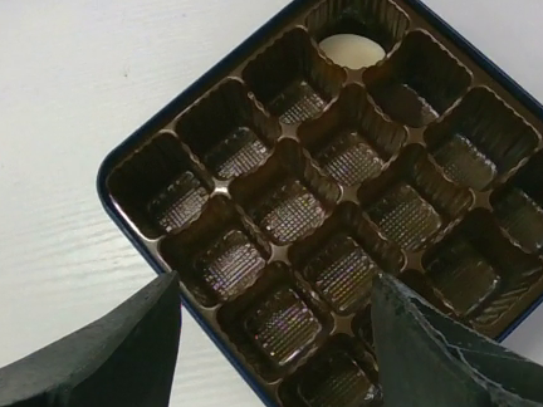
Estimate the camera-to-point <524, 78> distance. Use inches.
About 12.4 inches

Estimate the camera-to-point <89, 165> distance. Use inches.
About 12.9 inches

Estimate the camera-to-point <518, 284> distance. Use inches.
About 10.1 inches

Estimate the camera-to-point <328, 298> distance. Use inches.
About 11.3 inches

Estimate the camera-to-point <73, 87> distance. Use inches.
About 13.6 inches

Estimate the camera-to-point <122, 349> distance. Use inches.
About 3.7 inches

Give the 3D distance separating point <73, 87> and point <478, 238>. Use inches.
About 10.1 inches

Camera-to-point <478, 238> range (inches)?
About 10.7 inches

